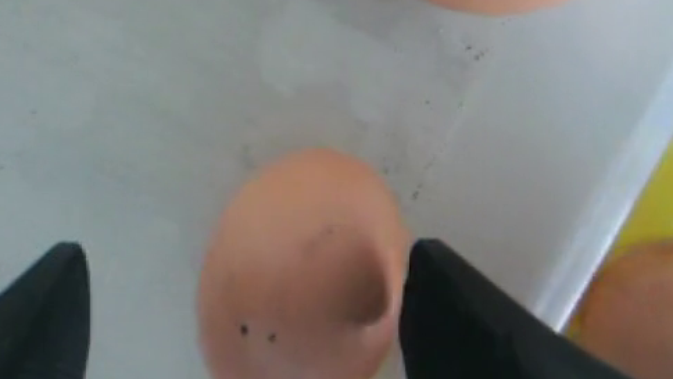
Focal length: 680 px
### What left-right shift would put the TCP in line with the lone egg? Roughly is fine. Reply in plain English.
To line the gripper up with the lone egg, it needs to move 7 millimetres to the right.

